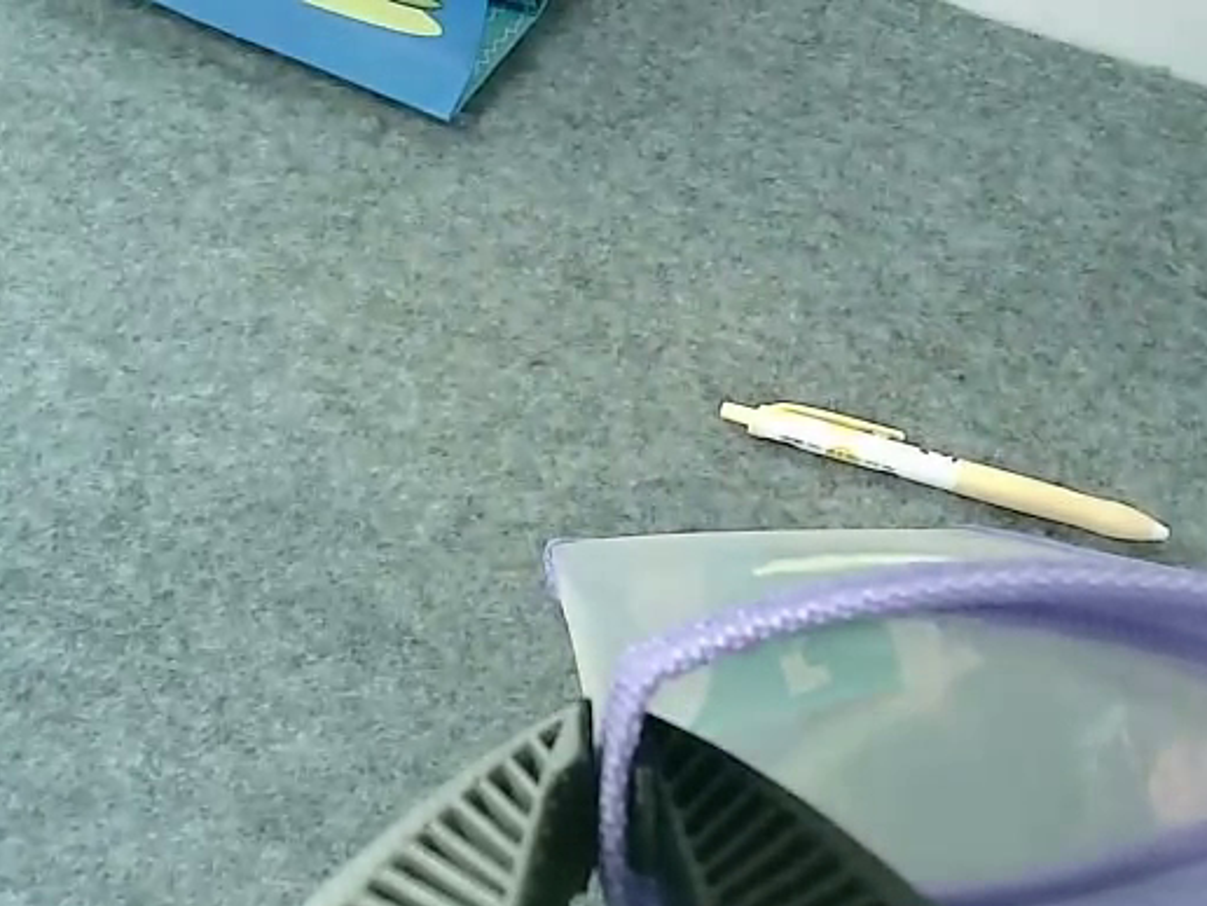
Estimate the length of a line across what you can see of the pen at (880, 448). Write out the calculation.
Physical size ≈ 14.4 cm
Edge pixels: (724, 404), (1167, 530)
Size in the image = √((1167 - 724)² + (530 - 404)²) = 461 px
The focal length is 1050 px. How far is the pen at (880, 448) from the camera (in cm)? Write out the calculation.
Distance from the camera = focal length · physical size / size in the image = 1050 · 14.4 / 461 = 32.8 cm
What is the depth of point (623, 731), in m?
0.124
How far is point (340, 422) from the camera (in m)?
0.330
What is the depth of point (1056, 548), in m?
0.329
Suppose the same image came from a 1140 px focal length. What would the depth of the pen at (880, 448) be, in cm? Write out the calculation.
Distance from the camera = focal length · physical size / size in the image = 1140 · 14.4 / 461 = 35.6 cm
